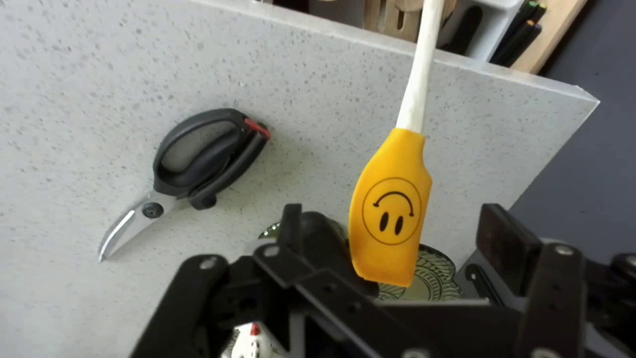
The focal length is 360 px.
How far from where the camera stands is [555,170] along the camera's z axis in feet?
1.400

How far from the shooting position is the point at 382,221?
0.845ft

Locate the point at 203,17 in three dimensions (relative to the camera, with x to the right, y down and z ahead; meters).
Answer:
(-0.083, -0.115, 0.259)

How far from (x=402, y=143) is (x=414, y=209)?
48 millimetres

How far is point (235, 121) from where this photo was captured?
0.965ft

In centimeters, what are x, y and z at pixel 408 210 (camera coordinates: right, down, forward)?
(6.3, 2.2, 26.2)

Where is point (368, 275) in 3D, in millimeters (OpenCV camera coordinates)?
(34, 67, 256)

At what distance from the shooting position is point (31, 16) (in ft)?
0.778

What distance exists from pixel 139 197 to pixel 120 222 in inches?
1.37

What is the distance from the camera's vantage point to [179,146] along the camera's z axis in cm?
32.1

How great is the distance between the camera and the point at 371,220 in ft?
0.845

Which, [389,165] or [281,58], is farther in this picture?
[281,58]

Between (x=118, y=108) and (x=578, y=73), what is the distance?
1.553 feet

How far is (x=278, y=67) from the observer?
294 millimetres

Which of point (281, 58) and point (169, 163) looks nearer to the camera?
point (281, 58)

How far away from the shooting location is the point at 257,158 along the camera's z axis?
349mm

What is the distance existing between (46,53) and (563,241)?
51.8cm

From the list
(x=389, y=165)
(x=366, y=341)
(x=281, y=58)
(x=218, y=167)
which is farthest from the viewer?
(x=218, y=167)

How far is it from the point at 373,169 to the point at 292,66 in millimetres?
110

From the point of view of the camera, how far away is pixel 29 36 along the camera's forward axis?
0.802ft

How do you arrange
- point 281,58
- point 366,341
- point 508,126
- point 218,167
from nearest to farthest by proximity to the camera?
point 366,341, point 281,58, point 218,167, point 508,126

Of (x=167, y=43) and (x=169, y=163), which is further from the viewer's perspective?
(x=169, y=163)

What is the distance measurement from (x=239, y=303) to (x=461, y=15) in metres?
0.464
